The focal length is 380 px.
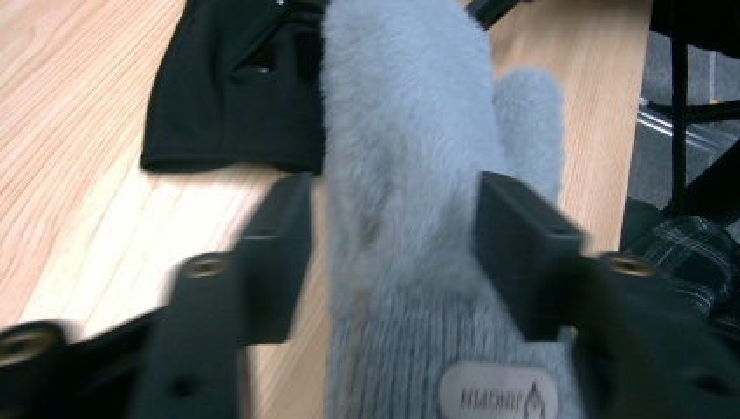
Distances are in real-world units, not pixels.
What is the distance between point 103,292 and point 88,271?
1.3 cm

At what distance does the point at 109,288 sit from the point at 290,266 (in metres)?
0.132

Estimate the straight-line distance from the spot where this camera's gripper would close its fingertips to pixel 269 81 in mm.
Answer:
132

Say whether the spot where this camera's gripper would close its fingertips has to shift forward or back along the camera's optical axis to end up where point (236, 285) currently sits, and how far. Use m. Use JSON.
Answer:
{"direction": "back", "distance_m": 0.045}

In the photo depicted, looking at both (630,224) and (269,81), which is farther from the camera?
(630,224)

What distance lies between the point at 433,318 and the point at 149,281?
0.445 feet

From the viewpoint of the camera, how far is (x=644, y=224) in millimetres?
321

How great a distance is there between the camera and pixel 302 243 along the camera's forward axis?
3.60 inches

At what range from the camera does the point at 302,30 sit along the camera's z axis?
0.744ft

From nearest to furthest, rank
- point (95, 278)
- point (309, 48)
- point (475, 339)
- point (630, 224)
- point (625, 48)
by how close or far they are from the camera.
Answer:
point (475, 339)
point (95, 278)
point (309, 48)
point (625, 48)
point (630, 224)

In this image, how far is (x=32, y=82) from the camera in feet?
0.671

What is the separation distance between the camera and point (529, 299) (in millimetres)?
81

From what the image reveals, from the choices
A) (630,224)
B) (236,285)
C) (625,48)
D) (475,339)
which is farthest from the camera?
(630,224)

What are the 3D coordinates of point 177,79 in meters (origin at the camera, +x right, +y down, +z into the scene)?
(-0.101, -0.068, 0.196)

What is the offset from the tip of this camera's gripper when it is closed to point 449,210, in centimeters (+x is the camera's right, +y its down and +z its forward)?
(1.4, -0.2, 0.5)

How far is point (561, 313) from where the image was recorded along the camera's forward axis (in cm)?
8.1

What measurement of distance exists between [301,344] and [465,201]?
99 mm

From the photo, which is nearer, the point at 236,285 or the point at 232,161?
the point at 236,285

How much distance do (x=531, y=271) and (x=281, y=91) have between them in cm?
16.5

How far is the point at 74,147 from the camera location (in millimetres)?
192

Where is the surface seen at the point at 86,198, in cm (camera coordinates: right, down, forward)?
(-13.8, -0.6, 18.2)

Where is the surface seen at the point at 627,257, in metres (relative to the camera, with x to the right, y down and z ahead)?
(0.051, 0.009, 0.074)

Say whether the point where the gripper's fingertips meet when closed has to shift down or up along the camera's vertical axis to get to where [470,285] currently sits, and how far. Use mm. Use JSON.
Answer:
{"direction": "down", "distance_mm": 19}

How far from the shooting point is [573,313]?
3.06 inches

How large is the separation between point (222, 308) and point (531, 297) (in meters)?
0.061

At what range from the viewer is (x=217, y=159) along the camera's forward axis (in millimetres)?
189

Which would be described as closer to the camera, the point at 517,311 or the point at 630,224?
the point at 517,311
